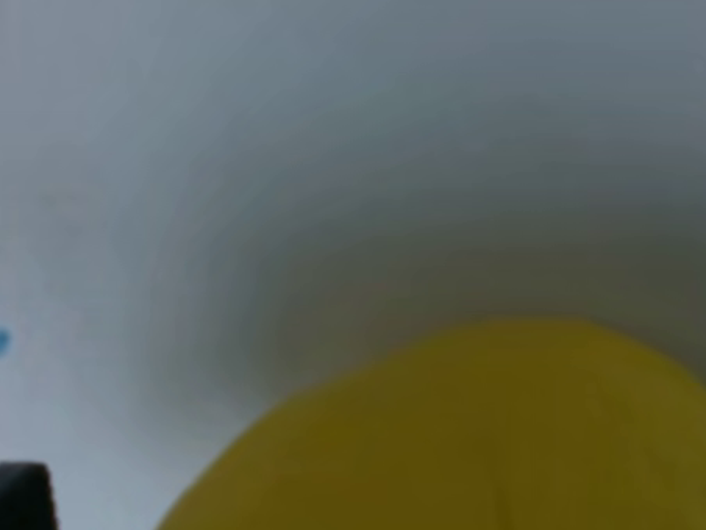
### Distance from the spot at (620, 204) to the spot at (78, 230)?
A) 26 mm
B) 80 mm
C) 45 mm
B)

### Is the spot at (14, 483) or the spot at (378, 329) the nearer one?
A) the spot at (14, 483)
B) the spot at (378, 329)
A)

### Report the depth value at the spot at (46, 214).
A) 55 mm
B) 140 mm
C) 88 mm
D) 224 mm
B)

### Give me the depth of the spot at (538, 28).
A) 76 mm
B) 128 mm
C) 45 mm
B)

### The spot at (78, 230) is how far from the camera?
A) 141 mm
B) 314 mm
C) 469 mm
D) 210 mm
A)

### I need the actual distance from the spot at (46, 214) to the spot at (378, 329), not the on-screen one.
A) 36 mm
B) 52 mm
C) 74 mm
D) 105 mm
B)

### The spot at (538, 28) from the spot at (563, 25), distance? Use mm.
3 mm

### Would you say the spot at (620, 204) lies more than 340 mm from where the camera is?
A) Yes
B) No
B)

